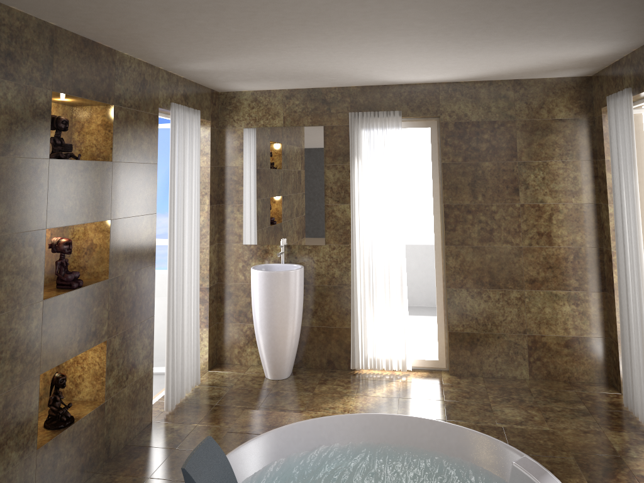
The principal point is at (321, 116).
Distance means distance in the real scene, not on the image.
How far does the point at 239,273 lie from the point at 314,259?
2.35 feet

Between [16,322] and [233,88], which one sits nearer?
[16,322]

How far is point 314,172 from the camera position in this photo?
4.96 m

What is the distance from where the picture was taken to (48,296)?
2837 millimetres

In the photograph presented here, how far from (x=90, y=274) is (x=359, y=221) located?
229 cm

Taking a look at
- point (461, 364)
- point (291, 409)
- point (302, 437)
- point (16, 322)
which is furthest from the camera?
point (461, 364)

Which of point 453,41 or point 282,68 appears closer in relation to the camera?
point 453,41

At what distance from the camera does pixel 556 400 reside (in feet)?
13.2

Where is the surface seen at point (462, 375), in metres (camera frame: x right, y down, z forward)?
(1.18, 2.17, 4.56)

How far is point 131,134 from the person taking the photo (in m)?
3.63

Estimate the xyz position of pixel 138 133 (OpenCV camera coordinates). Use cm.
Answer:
(-126, 12, 372)

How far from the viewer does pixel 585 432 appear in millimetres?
3538

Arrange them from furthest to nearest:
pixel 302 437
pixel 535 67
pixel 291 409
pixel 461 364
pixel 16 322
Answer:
1. pixel 461 364
2. pixel 535 67
3. pixel 291 409
4. pixel 302 437
5. pixel 16 322

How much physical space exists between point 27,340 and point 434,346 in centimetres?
398

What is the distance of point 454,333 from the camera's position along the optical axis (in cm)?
460

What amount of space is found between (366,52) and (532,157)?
1.96 metres

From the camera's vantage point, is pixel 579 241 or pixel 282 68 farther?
pixel 579 241

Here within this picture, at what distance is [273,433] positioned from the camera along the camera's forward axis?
3.16 meters

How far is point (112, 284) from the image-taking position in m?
3.36

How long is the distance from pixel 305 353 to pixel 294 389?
510mm

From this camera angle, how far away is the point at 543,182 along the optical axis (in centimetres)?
460

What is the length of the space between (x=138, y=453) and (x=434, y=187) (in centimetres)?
298

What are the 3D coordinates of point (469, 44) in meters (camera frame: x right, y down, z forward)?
(0.94, -0.46, 3.47)
